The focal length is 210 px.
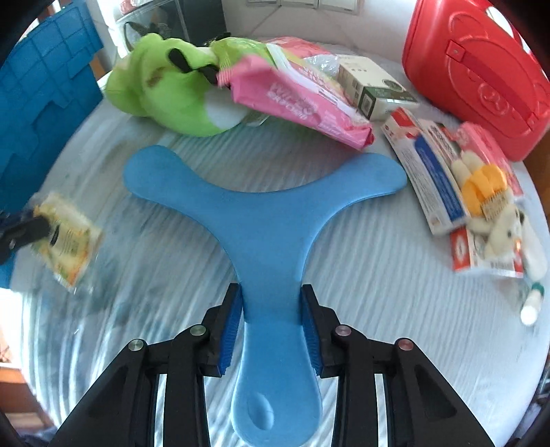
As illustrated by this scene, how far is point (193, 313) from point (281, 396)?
0.09 meters

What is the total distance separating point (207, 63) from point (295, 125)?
117mm

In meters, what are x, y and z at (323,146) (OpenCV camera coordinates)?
(0.052, -0.087, 0.191)

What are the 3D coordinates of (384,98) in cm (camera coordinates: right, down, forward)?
(13.0, -15.5, 17.9)

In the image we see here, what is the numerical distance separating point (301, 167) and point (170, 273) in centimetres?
14.5

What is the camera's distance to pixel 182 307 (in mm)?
146

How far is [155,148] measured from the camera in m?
0.16

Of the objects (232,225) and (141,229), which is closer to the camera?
(232,225)

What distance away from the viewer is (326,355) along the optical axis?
0.217 feet

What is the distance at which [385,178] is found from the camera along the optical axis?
16.0 centimetres

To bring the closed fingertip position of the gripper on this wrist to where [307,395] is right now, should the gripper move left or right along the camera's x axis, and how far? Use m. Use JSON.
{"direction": "right", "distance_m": 0.020}

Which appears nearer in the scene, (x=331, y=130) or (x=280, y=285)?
(x=280, y=285)

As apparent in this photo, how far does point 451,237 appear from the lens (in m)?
0.15

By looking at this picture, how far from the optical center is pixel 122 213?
0.586 feet

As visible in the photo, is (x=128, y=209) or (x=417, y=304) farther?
(x=128, y=209)

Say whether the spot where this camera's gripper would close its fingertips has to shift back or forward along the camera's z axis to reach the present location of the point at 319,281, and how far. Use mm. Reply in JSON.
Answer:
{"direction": "forward", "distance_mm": 19}

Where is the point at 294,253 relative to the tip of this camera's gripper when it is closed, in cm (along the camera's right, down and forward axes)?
(1.3, -2.5, 0.0)

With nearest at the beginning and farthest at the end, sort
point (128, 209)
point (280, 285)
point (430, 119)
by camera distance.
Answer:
point (280, 285) < point (128, 209) < point (430, 119)

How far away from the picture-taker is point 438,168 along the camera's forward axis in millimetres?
136

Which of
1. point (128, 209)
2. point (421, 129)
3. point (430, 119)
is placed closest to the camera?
point (421, 129)

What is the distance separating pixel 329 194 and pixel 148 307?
17.0 cm

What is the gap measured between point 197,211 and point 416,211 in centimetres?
19.0

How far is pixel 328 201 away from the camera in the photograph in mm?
147

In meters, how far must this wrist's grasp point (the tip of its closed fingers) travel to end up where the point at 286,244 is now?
0.03

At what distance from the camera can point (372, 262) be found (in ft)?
0.49

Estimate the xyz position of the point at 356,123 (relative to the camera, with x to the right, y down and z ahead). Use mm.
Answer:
(76, -99, 158)

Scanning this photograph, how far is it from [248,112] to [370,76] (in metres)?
0.18
